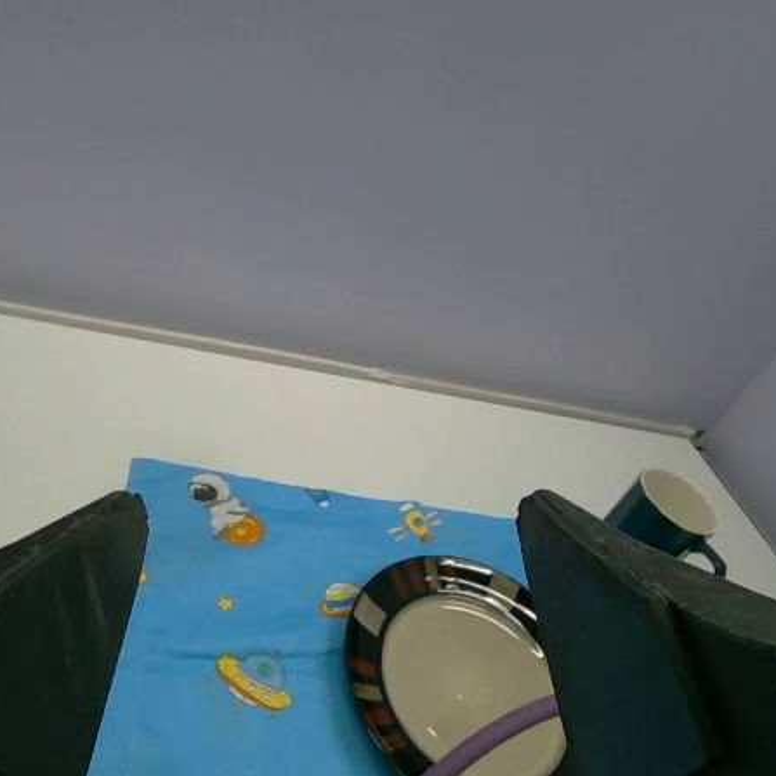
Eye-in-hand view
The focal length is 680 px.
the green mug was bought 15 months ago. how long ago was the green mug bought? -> 15 months ago
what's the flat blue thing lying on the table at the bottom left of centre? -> a blue cloth with space-themed pictures
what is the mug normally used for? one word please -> drinking
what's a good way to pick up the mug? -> grab it by the handle or around its body, and keep it upright.
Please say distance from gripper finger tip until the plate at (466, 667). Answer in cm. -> 42.7
